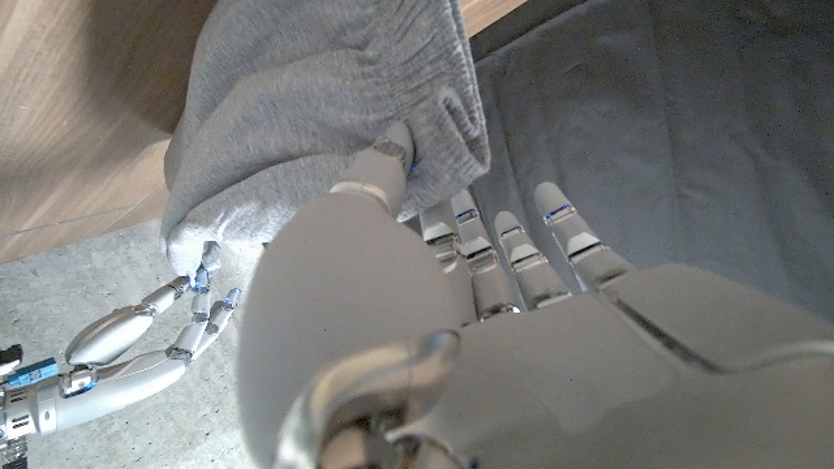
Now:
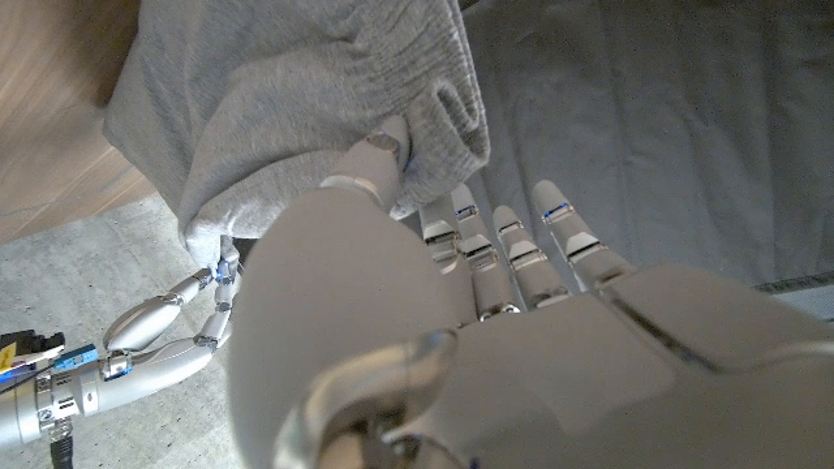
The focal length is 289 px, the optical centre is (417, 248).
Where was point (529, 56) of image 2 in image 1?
[577, 86]
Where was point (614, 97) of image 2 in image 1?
[668, 127]
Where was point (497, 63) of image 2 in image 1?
[543, 92]
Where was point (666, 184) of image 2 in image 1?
[726, 219]
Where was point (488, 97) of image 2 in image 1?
[531, 123]
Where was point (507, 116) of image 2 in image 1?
[551, 143]
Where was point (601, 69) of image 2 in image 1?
[654, 99]
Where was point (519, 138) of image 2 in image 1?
[563, 165]
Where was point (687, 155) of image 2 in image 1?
[752, 190]
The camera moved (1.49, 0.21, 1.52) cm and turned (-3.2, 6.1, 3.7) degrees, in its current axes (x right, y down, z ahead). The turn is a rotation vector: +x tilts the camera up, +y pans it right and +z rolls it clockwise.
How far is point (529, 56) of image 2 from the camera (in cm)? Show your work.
Match in image 1: (577, 86)
Lens distortion: small, but non-square pixels can throw off triangulation
Depth: about 59.6 cm
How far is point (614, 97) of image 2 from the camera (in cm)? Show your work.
Match in image 1: (668, 127)
Lens distortion: small, but non-square pixels can throw off triangulation
Depth: about 59.0 cm
